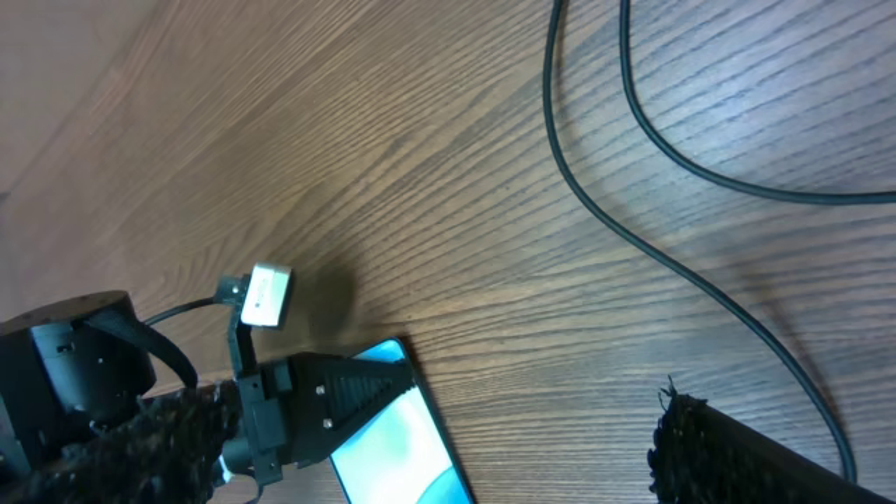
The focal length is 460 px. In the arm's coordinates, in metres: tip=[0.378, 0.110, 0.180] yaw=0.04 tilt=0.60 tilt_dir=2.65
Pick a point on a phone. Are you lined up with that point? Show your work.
Phone: pixel (396, 466)
Where the gripper would land if lowered vertically: (615, 273)
Error right in the image ≈ -0.141 m
Error up in the image ≈ -0.156 m
Image right, in the arm's axes = (cos(yaw), sin(yaw)) = (cos(0.04), sin(0.04)) = (0.999, 0.040)
Image up, in the arm's axes = (-sin(yaw), cos(yaw)) = (-0.040, 0.999)
Move = error right × image right + error up × image up = -0.141 × (0.999, 0.040) + (-0.156) × (-0.040, 0.999) = (-0.135, -0.161) m
Target = tip + move = (0.378, 0.110) + (-0.135, -0.161) = (0.243, -0.051) m
Distance to move = √((-0.135)² + (-0.161)²) = 0.210 m
Lined up (within 0.02 m)? 0.210 ≥ 0.02, so no
